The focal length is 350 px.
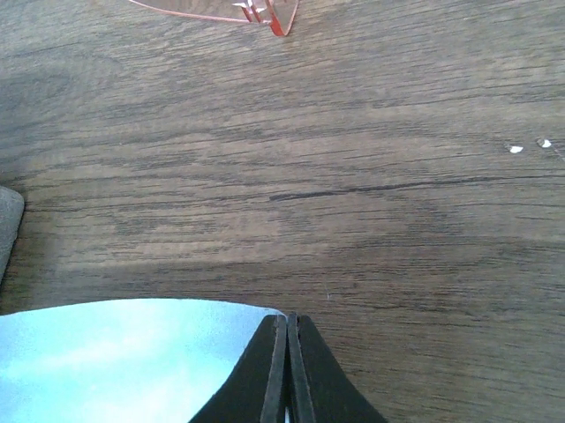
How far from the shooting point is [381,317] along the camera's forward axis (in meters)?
0.109

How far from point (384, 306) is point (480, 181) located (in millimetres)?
50

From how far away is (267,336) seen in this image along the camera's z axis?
0.079 metres

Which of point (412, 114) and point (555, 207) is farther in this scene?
point (412, 114)

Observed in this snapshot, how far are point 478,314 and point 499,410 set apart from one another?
25 millimetres

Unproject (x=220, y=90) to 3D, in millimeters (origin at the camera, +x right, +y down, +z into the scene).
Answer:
(-27, -53, 150)

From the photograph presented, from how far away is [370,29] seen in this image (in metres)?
0.134

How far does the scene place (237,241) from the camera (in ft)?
0.429

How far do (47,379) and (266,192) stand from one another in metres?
0.110

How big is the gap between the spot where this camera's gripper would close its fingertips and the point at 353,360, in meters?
0.028

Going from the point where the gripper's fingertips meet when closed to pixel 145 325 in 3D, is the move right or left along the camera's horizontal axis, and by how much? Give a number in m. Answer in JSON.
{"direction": "left", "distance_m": 0.049}

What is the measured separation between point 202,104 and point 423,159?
9.5 centimetres

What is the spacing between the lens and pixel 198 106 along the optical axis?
15.2 centimetres

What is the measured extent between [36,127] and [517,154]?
0.222m

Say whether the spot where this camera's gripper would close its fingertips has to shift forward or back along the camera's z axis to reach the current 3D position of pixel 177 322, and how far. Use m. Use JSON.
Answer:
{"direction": "forward", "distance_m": 0.021}

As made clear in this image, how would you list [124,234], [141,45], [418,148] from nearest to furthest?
[418,148] → [124,234] → [141,45]

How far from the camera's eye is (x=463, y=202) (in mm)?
109

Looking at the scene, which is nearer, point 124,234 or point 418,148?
point 418,148

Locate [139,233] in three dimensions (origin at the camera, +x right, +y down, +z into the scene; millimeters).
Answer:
(-60, 9, 146)

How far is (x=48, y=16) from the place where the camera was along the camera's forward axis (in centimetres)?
20.5

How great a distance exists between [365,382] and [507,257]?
0.187ft

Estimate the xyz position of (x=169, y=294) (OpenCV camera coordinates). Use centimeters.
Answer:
(-4.3, 3.3, 13.5)

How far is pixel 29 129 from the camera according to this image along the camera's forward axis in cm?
18.6

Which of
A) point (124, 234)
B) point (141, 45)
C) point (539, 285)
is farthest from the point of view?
point (141, 45)

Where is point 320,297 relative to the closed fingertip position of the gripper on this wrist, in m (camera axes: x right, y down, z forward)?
(0.012, -0.005, 0.021)

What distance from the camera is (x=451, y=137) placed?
0.376 feet
